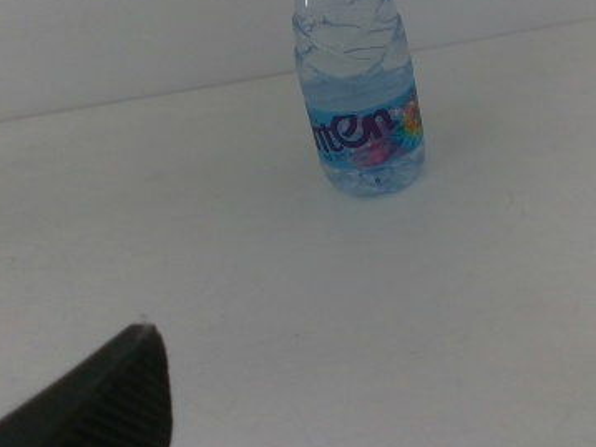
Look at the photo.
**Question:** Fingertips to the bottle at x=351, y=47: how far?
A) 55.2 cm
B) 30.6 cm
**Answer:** B)

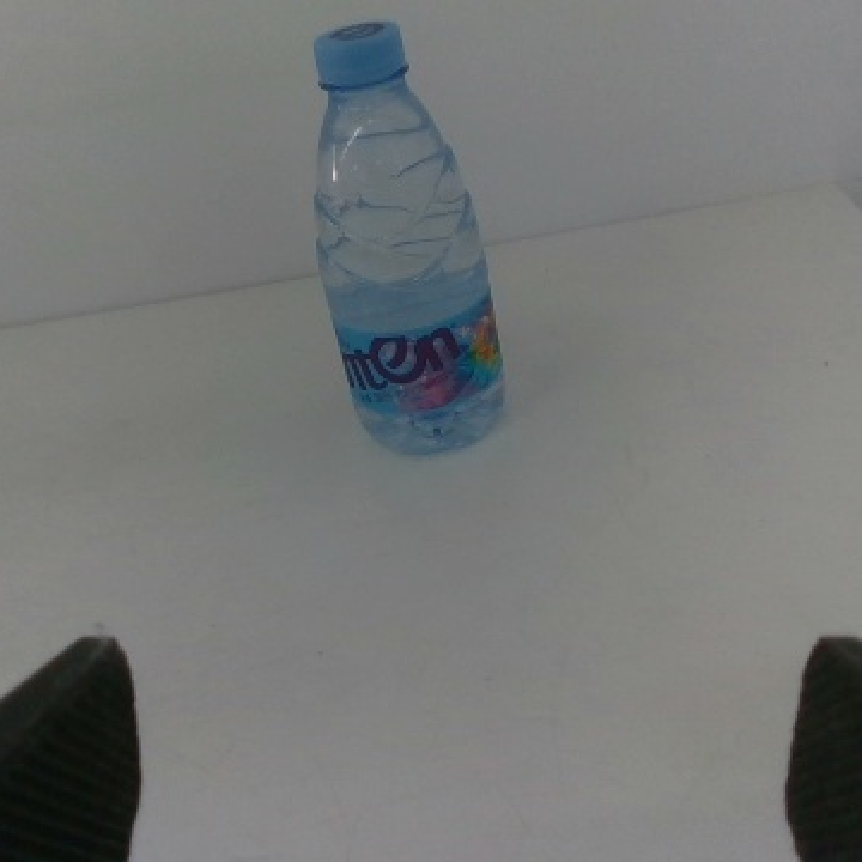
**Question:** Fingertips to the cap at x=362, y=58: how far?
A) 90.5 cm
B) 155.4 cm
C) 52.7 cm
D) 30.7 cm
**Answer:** D)

